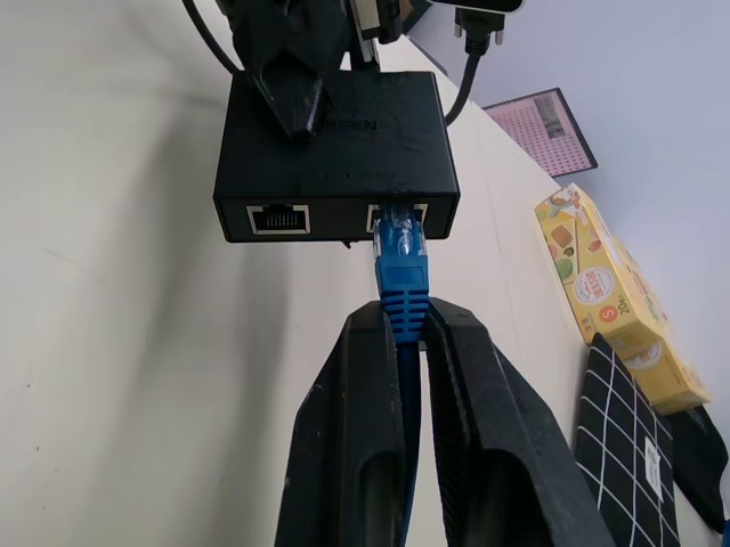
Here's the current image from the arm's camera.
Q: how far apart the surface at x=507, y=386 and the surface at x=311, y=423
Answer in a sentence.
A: The distance is about 30 mm.
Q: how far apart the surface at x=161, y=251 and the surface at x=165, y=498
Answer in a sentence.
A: The distance is about 93 mm.
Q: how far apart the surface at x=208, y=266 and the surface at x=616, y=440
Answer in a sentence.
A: The distance is about 353 mm.
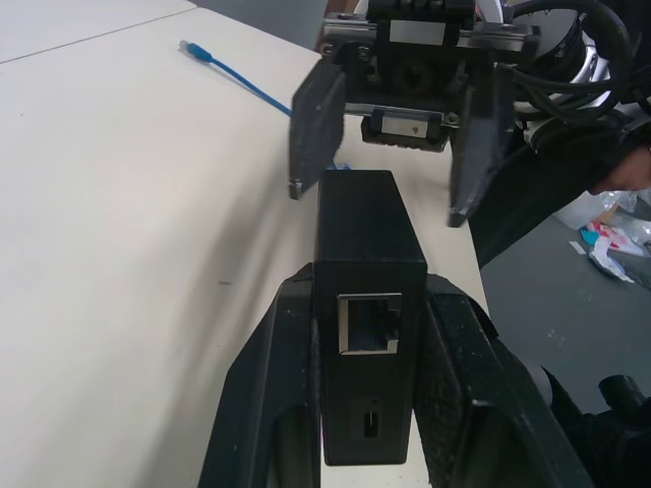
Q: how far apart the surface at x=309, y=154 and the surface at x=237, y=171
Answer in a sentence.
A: The distance is about 203 mm.
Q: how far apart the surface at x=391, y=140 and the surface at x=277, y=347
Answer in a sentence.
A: The distance is about 125 mm.
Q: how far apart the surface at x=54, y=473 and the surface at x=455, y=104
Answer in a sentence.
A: The distance is about 195 mm.
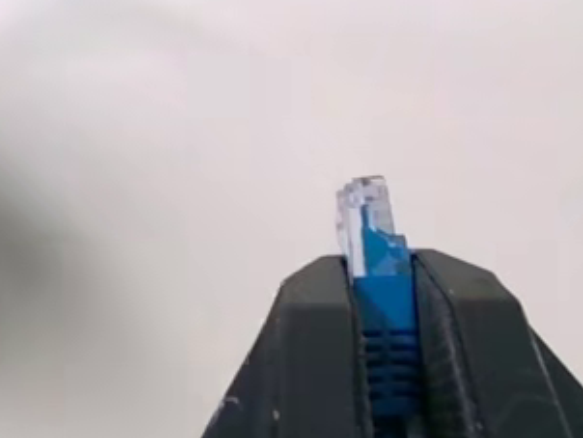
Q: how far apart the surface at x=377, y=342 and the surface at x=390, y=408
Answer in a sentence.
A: The distance is about 8 mm.
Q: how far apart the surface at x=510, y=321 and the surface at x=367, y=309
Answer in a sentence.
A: The distance is about 17 mm.
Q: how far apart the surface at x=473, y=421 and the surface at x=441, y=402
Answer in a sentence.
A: The distance is about 8 mm.
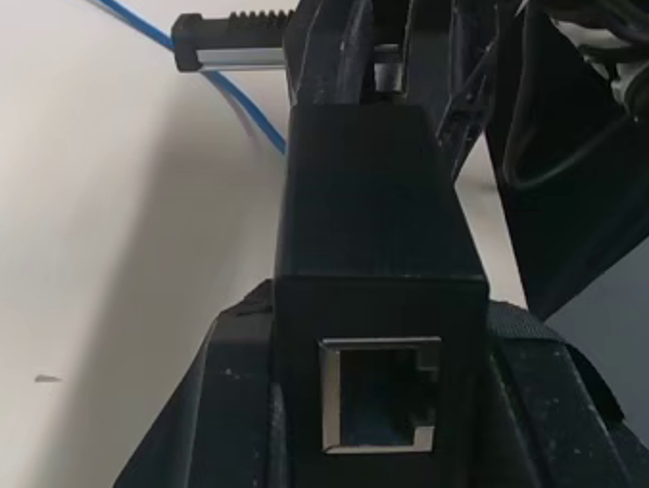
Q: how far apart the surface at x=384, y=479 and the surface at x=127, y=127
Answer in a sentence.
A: The distance is about 275 mm.
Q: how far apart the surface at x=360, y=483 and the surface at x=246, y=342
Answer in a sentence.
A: The distance is about 19 mm.
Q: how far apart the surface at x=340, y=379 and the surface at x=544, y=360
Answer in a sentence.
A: The distance is about 20 mm.
